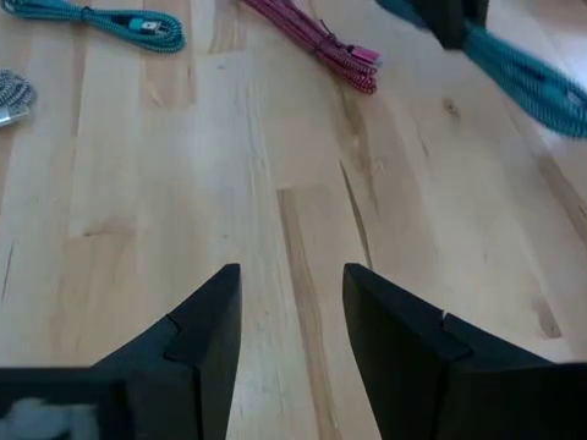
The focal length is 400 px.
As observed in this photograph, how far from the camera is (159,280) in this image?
8.79 inches

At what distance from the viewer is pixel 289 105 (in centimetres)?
28.2

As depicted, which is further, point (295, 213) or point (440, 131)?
point (440, 131)

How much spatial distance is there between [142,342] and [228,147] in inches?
8.44

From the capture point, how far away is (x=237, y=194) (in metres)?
0.25

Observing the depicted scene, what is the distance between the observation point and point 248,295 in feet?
0.72

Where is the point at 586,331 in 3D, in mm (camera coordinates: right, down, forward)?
(149, 57, 215)

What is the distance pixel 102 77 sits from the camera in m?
0.29

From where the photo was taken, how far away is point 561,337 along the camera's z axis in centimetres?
21.4

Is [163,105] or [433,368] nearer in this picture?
[433,368]

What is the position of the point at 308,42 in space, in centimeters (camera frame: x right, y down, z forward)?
(1.1, -13.3, 29.9)

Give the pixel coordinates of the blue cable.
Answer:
(535, 86)

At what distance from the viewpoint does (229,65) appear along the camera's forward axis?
0.30m

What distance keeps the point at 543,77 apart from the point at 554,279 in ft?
0.35

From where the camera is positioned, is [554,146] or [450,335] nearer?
[450,335]

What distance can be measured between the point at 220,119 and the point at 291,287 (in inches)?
5.14

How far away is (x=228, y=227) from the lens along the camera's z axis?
239 millimetres

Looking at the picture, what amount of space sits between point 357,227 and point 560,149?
14.4cm
